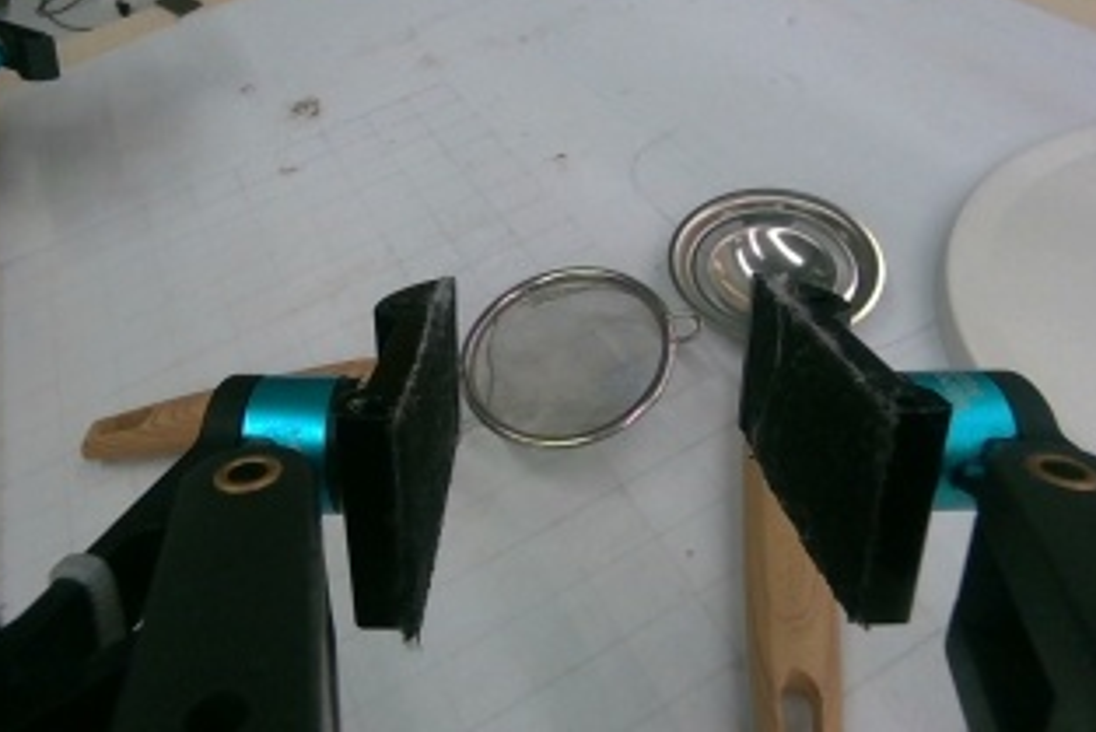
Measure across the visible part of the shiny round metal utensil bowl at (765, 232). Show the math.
True size: about 7.0 cm
Edges: (674, 270), (876, 246)
Size in the image = sqrt((876 - 674)^2 + (270 - 246)^2) = 203 px
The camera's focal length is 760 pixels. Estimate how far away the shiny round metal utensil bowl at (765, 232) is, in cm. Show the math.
Distance from the camera = focal length * true size / size in the image = 760 * 7.0 / 203 = 26.2 cm
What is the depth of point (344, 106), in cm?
40.9
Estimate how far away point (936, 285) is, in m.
0.26
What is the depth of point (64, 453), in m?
0.28
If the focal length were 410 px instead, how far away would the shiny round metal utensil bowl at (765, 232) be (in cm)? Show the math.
Distance from the camera = focal length * true size / size in the image = 410 * 7.0 / 203 = 14.1 cm
